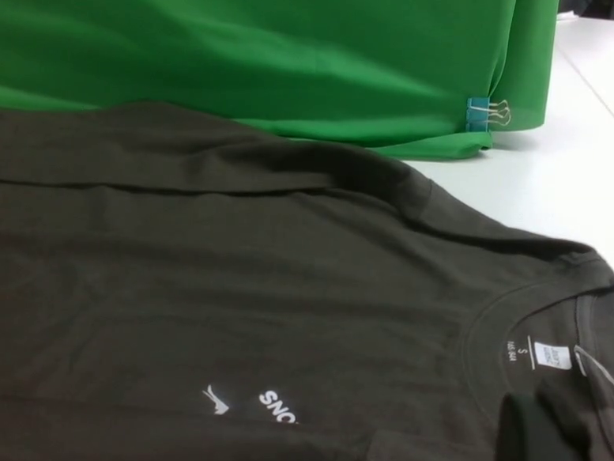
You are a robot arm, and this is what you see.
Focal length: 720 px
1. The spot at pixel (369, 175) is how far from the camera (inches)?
23 inches
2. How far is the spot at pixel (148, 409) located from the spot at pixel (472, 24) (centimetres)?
45 centimetres
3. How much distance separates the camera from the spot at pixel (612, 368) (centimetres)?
39 centimetres
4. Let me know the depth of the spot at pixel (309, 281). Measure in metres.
0.46 metres
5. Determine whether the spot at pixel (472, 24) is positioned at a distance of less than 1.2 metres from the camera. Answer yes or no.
Yes
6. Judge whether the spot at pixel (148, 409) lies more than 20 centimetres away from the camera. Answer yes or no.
Yes
